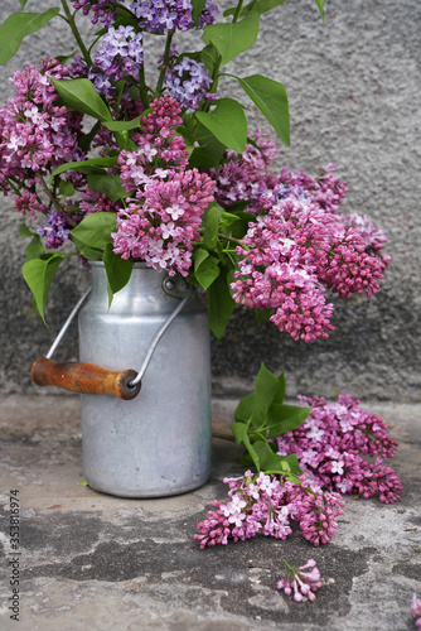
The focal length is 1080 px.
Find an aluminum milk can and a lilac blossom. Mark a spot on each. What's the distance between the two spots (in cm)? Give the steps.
Aluminum milk can: pixel (165, 395), depth ≈ 100.7 cm
Lilac blossom: pixel (270, 510), depth ≈ 92.6 cm
Gap in the image plane ≈ 13.1 cm
Depth gap = 100.7 - 92.6 = 8.1 cm
Distance = √(gap in the image plane² + depth gap²) = √(13.1² + 8.1²) = 15.4 cm
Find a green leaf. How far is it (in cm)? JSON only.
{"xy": [270, 102], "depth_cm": 96.7}
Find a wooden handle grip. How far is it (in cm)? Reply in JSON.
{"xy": [85, 379], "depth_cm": 98.6}
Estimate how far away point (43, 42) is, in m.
1.297
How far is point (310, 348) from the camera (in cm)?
130.0
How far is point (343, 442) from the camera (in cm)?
103.5
